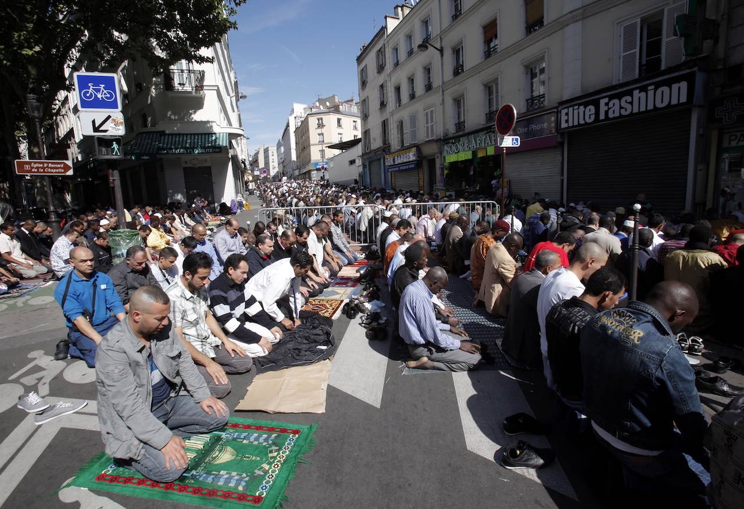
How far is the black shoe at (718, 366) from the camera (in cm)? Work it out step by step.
Opposite edges: (707, 370), (731, 358)
Physical size across the view ≈ 29.4 cm
Size in pixels = √((731 − 707)² + (370 − 358)²) = 27 px
Focal length ≈ 370 px
Depth = focal length × physical size / size in pixels = 370 × 29.4 / 27 = 402.9 cm
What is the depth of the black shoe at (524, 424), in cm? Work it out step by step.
Opposite edges: (502, 427), (546, 426)
Physical size across the view ≈ 36.9 cm
Size in pixels = √((546 − 502)² + (427 − 426)²) = 44 px
Depth = focal length × physical size / size in pixels = 370 × 36.9 / 44 = 310.3 cm
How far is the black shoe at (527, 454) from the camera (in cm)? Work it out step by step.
Opposite edges: (500, 455), (555, 455)
Physical size across the view ≈ 40.7 cm
Size in pixels = 555 − 500 = 55 px
Depth = focal length × physical size / size in pixels = 370 × 40.7 / 55 = 273.8 cm
